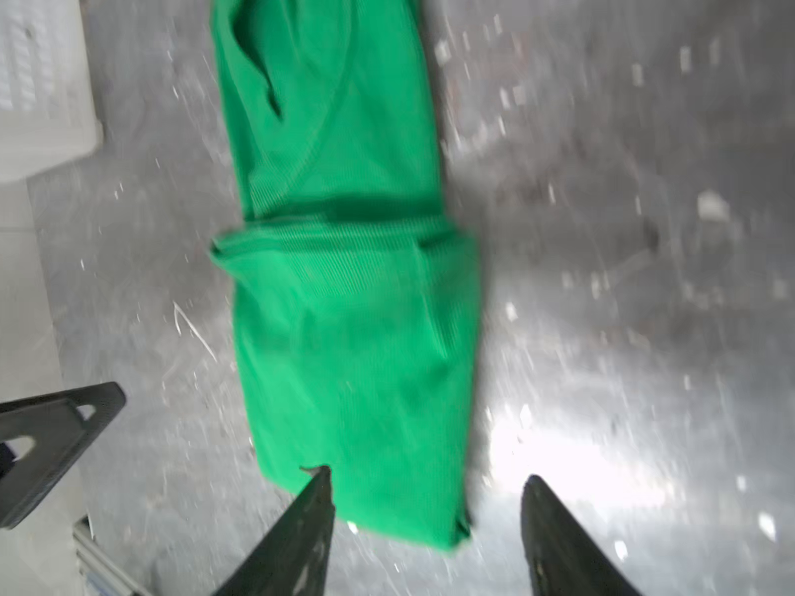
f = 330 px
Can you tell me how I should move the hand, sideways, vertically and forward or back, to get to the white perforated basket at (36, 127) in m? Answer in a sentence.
From the current fingertip position, the white perforated basket at (36, 127) is reached by moving 0.308 m left, 0.082 m up and 0.234 m forward.

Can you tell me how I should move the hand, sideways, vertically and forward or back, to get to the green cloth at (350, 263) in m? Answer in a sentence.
From the current fingertip position, the green cloth at (350, 263) is reached by moving 0.033 m left, 0.033 m up and 0.077 m forward.

